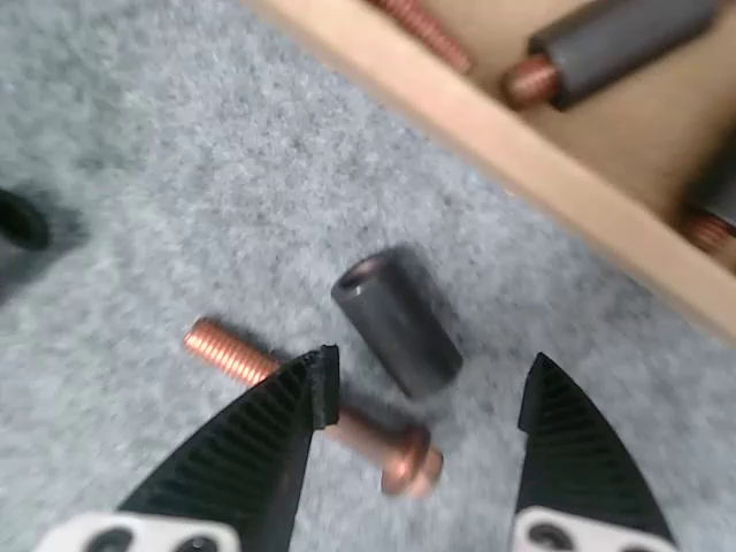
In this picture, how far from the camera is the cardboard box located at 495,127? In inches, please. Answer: It's about 2.3 in away.
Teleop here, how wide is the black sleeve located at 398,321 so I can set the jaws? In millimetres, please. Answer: Looks like 18 mm.
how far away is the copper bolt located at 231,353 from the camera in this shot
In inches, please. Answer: 5.1 in from the camera.
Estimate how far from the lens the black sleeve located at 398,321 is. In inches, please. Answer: The camera is 4.8 in from the black sleeve located at 398,321.
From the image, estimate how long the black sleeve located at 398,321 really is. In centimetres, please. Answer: 3.7 cm, roughly.
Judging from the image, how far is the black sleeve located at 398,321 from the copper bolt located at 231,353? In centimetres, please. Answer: It comes to 4.3 cm.
